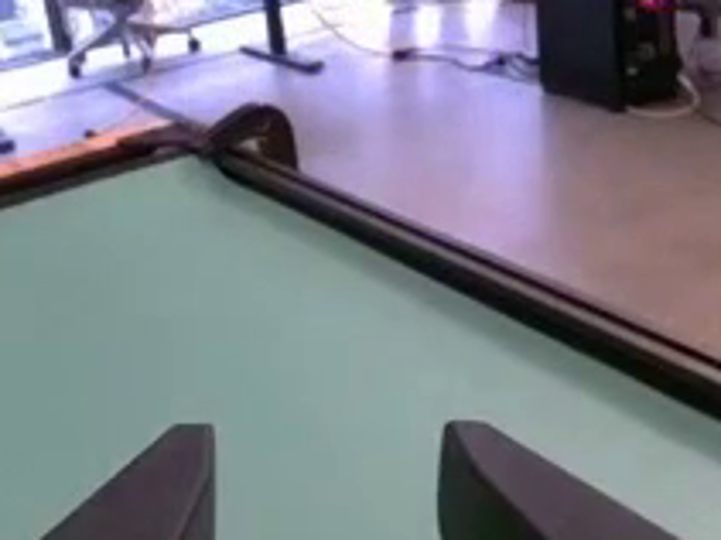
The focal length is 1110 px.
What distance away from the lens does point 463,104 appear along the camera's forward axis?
3.354m

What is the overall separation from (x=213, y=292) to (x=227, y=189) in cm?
14.7

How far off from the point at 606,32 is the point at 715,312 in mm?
1287

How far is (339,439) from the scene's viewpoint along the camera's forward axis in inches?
15.62

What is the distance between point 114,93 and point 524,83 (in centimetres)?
128.4

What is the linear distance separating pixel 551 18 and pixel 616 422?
9.931 feet

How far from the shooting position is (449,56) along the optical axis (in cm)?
374.4

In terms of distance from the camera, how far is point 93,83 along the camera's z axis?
3685 mm

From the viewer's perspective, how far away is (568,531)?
0.274 feet

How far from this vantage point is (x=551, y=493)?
0.297 feet

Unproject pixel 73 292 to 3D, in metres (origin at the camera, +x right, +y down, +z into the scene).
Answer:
(-0.144, 0.011, 0.547)

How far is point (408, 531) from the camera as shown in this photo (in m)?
0.348

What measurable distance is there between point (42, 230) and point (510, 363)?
0.323 meters

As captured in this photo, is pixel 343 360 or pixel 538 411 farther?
pixel 343 360

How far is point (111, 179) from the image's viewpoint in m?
0.708

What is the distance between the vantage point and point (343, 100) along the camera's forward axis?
11.465ft

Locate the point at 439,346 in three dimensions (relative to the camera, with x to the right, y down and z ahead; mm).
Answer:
(30, 31, 450)

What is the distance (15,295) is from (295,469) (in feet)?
0.769

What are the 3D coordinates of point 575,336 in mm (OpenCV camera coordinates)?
(85, 27, 459)
